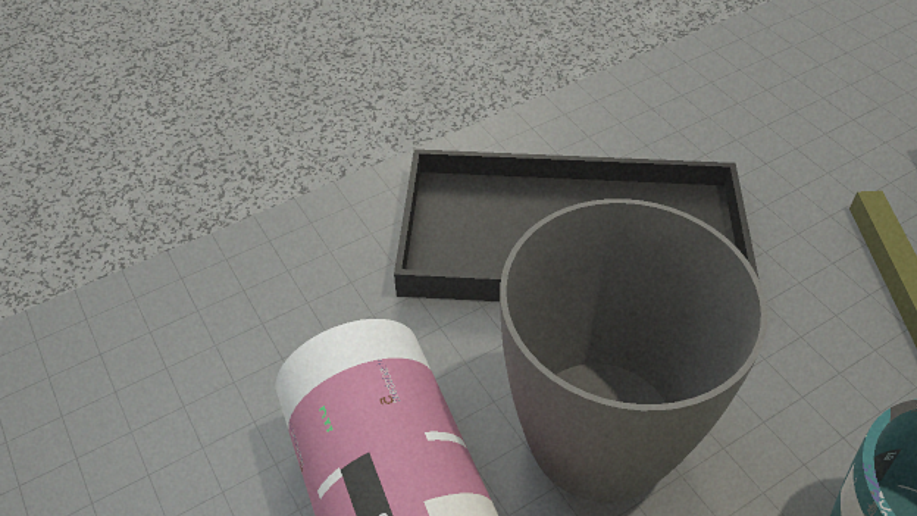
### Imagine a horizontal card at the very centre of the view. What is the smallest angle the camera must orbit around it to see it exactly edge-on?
50°

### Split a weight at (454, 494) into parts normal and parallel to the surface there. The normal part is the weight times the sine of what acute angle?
59°

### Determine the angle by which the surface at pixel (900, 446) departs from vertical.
6°

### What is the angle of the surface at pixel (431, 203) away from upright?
90°

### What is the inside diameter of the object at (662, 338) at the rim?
6 centimetres

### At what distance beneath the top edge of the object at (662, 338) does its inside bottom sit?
7 centimetres

